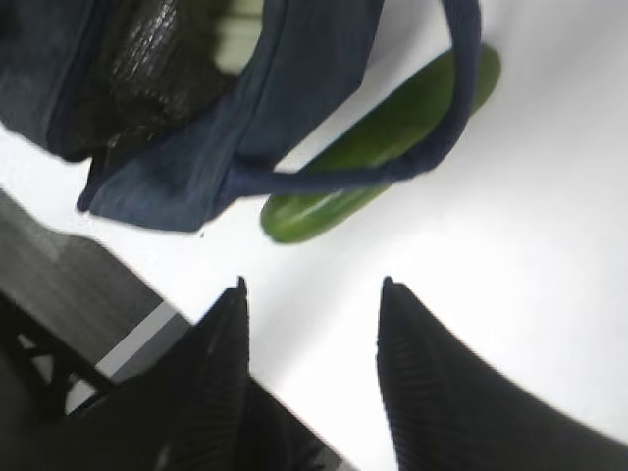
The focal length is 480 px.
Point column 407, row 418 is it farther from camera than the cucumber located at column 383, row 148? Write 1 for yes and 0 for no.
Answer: 0
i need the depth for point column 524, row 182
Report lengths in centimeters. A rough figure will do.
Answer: 29 centimeters
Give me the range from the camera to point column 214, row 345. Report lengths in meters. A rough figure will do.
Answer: 0.09 meters
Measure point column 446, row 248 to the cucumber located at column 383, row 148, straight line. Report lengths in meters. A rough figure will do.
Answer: 0.08 meters
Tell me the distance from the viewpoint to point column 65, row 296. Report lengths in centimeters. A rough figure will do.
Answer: 137 centimeters
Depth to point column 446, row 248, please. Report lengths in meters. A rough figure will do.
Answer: 0.31 meters
